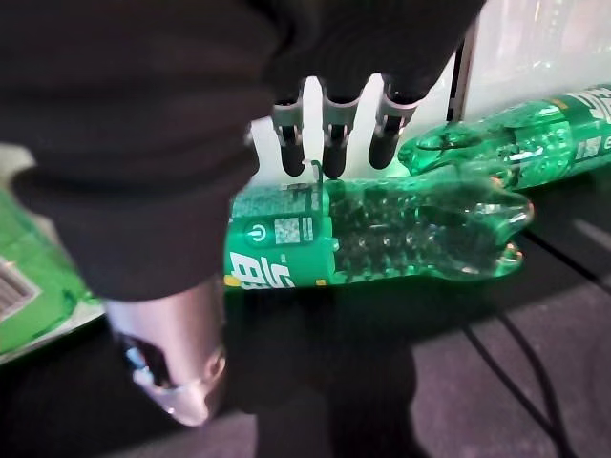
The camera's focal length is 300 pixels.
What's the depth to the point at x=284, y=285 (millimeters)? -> About 171 mm
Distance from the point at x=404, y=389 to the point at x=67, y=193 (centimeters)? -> About 14.7 cm
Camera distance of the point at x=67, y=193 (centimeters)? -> About 4.8 cm
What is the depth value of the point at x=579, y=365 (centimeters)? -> About 13.3 cm
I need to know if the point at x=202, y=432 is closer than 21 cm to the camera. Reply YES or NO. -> YES
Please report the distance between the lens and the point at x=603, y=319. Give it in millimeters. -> About 147 mm
